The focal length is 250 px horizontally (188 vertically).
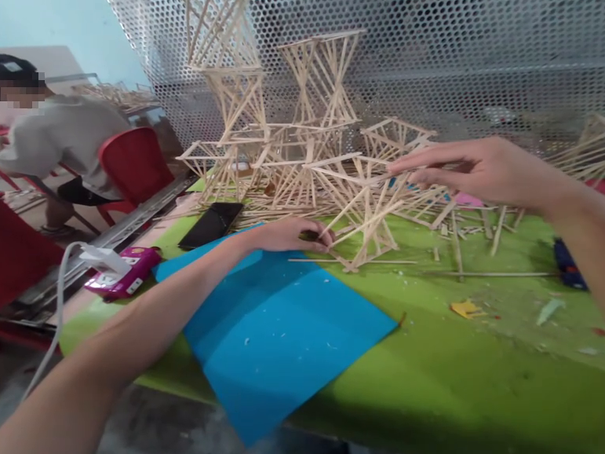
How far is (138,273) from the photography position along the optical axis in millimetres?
360

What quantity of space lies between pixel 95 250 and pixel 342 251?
1.164 feet

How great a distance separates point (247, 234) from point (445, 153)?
0.268 m

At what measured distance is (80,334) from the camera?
30.7 centimetres

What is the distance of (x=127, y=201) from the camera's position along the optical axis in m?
1.262

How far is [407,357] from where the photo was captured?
278mm

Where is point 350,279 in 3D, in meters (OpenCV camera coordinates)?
(0.068, 0.099, 0.366)

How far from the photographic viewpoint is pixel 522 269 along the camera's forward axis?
378 mm

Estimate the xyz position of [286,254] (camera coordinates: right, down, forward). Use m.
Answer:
(-0.028, 0.060, 0.409)

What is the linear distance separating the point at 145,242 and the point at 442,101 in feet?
2.634

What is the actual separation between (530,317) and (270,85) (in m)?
0.672

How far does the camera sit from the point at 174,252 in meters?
0.424

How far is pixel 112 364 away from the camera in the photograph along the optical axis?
243mm

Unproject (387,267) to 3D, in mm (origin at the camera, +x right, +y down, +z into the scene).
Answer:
(126, 80, 386)

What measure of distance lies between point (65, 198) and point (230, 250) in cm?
165.3

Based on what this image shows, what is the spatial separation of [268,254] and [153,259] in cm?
18.7

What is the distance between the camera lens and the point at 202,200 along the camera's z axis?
0.540 metres

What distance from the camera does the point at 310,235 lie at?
1.432ft
